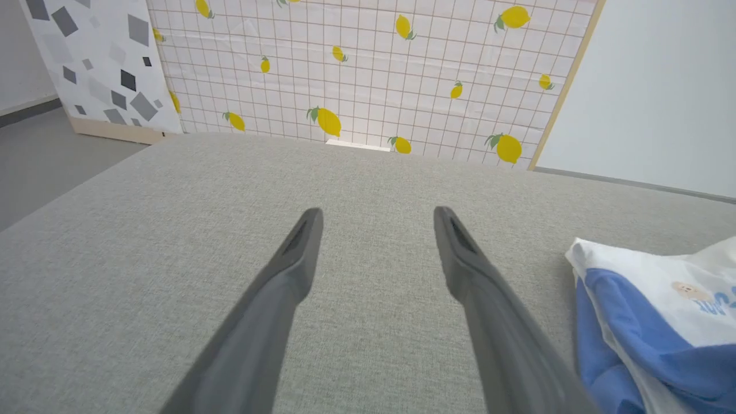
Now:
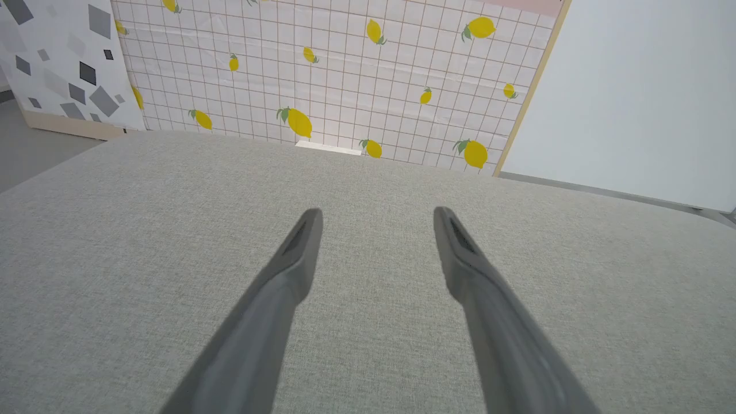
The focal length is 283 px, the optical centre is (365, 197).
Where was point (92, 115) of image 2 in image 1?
[133, 120]
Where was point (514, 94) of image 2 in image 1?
[550, 85]
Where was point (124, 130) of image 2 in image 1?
[163, 133]
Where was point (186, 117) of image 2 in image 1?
[220, 119]
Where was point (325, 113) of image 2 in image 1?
[354, 111]
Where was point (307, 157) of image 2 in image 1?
[347, 155]
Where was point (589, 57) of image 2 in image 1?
[630, 44]
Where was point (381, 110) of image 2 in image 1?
[410, 106]
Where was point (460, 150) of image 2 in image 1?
[492, 145]
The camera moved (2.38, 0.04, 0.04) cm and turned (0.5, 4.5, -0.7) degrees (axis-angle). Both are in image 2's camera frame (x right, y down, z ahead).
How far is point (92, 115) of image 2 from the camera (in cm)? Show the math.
Match in image 1: (133, 120)
Lens distortion: too large to triangulate
Estimated depth ≈ 101.3 cm
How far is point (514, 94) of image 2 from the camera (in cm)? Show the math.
Match in image 1: (550, 85)
Lens distortion: small
Without the rotation = (550, 85) rotated by (-0.5, -4.5, 0.7) degrees = (520, 95)
Shift in x = 520 - 514 = 6 px, too small to triangulate
Estimated depth ≈ 82.4 cm
